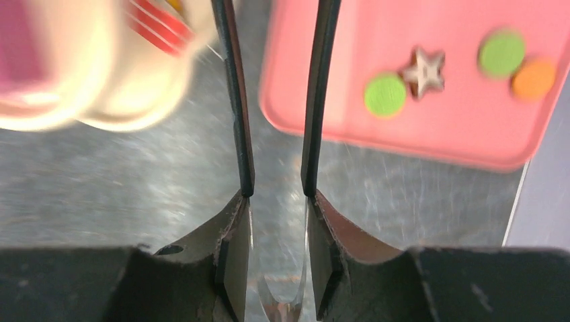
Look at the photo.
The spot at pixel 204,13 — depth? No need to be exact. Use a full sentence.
The spot at pixel 204,13 is at a depth of 28 cm.
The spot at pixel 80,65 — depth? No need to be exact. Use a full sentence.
The spot at pixel 80,65 is at a depth of 18 cm.
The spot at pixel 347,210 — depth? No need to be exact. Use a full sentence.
The spot at pixel 347,210 is at a depth of 34 cm.
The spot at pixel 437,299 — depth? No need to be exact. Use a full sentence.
The spot at pixel 437,299 is at a depth of 4 cm.
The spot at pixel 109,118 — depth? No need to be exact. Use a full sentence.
The spot at pixel 109,118 is at a depth of 31 cm.
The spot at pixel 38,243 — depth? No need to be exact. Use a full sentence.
The spot at pixel 38,243 is at a depth of 35 cm.
